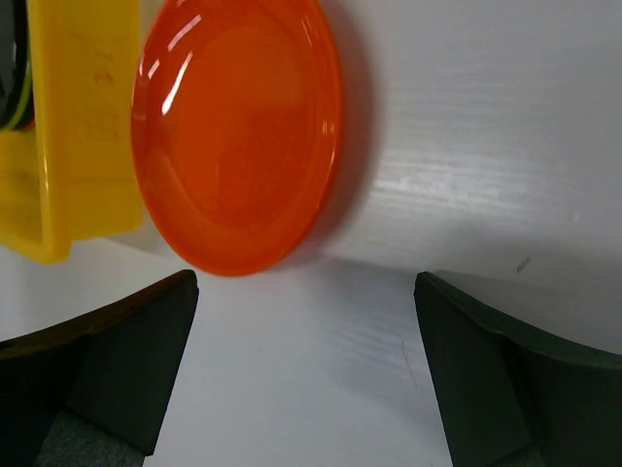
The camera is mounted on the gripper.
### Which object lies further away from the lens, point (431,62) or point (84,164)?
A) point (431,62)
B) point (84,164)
B

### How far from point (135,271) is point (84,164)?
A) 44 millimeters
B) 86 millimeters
B

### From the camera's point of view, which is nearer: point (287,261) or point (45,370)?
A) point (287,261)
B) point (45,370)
B

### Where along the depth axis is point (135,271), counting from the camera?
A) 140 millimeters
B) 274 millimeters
B

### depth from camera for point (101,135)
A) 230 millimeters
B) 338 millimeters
A

